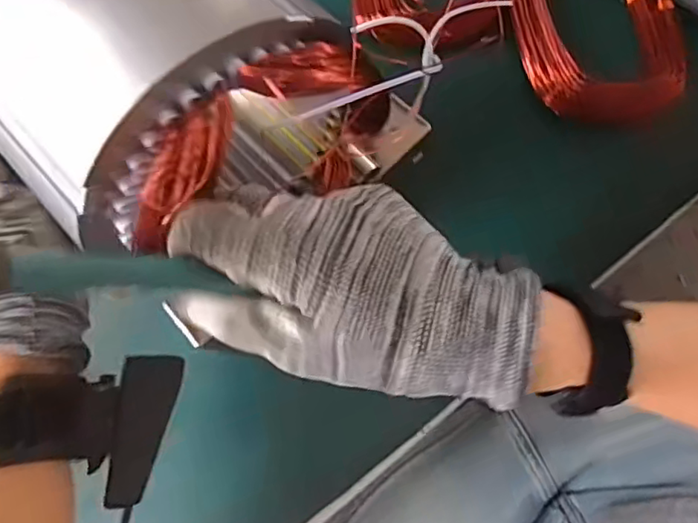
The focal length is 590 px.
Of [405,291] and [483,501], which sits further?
[483,501]

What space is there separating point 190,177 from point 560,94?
25.4 centimetres

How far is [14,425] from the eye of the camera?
310 millimetres

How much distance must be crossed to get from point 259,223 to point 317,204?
23 mm

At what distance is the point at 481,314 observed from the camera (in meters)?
0.230

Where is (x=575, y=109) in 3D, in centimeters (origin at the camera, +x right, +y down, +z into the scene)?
(15.7, -10.5, 37.6)

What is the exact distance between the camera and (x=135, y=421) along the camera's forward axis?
33.9 centimetres

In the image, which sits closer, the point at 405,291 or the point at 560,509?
the point at 405,291

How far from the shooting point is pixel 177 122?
0.241 metres

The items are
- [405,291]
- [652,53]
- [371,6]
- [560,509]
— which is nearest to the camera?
[405,291]

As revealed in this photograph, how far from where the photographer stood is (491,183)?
44.8cm

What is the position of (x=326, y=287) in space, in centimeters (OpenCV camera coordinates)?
(-0.5, 0.8, 21.7)

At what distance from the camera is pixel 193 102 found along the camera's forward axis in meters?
0.242

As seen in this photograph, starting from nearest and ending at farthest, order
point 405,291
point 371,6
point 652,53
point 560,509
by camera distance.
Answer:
point 405,291, point 652,53, point 371,6, point 560,509

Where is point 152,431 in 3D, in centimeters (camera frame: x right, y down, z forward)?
(-9.3, 8.3, 34.3)

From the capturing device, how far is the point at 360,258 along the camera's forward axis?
221mm

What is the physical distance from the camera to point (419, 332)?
0.223 metres

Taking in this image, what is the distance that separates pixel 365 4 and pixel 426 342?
0.302m

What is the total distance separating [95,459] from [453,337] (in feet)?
0.660

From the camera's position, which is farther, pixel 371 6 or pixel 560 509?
pixel 560 509

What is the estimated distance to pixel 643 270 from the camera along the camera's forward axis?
969mm

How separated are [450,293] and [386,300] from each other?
0.027 meters
